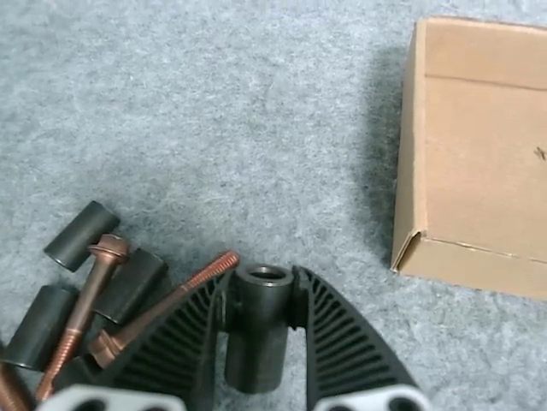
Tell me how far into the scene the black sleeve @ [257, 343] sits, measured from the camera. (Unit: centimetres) 11.5
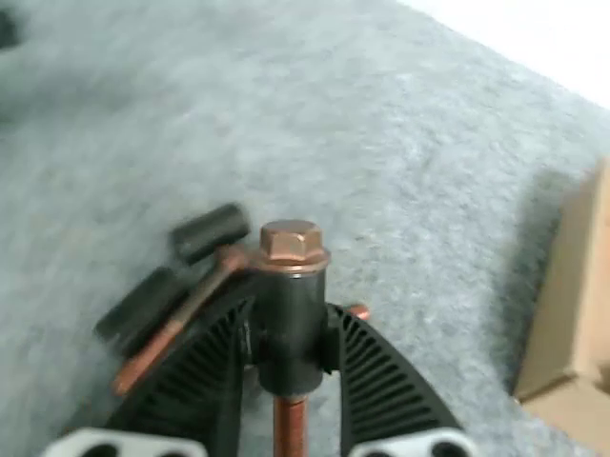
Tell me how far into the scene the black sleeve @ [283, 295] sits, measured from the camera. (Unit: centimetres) 10.7
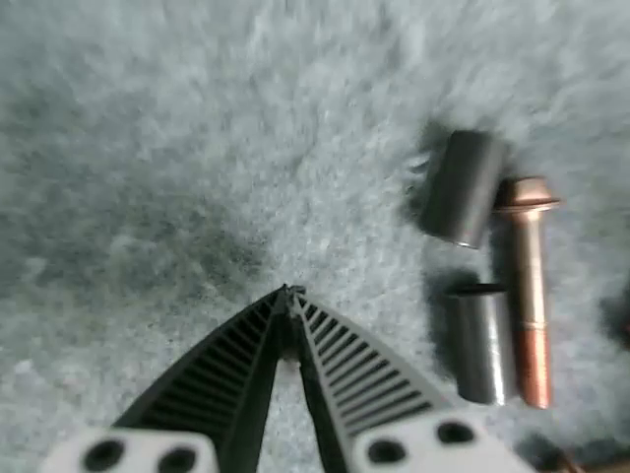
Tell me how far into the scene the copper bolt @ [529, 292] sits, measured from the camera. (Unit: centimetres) 13.7
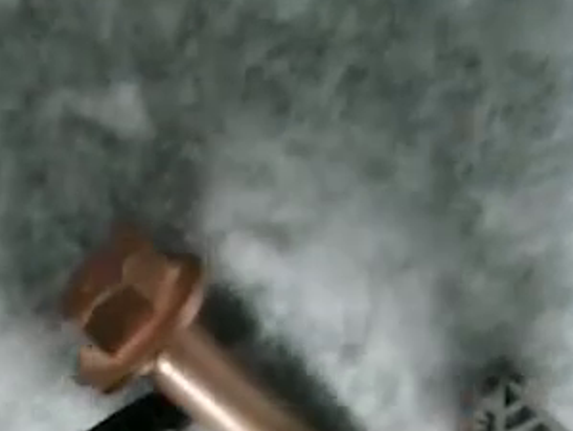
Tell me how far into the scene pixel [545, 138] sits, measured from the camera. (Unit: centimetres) 11.1
